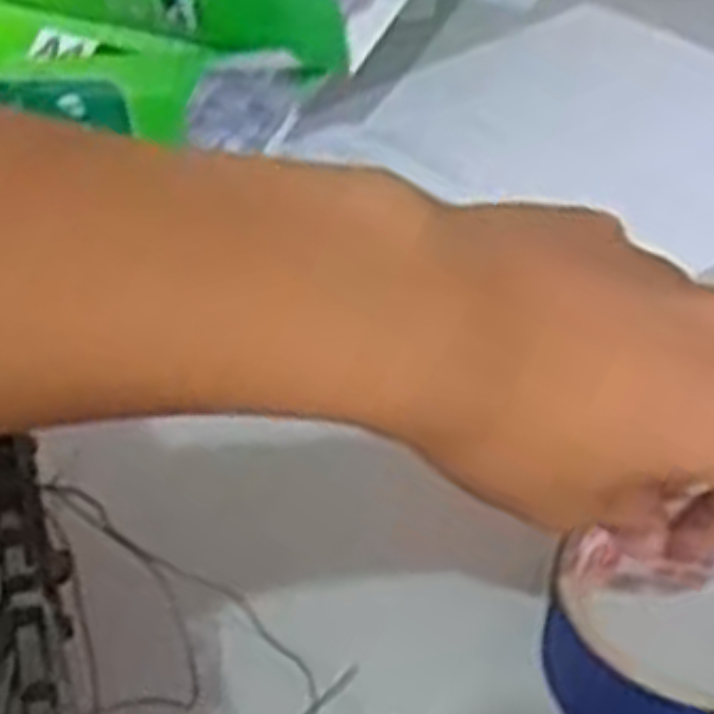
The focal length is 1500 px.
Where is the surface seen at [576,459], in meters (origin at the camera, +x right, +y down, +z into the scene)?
(0.047, 0.022, 0.330)

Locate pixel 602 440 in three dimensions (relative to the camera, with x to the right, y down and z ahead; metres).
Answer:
(0.053, 0.018, 0.333)

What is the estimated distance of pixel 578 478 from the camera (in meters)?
0.333

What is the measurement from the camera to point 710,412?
350 millimetres

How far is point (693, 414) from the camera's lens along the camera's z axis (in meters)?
0.348

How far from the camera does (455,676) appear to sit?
45.6cm

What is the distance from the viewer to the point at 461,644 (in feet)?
1.522

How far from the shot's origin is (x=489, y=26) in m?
0.865

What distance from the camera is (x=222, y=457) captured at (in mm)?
551

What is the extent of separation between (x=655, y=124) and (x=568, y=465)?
1.580 ft

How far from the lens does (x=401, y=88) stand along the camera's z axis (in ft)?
2.602

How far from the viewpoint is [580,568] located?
0.473m

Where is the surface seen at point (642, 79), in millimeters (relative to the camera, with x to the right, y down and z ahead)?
(149, -145, 819)

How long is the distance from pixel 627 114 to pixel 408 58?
12.1 centimetres
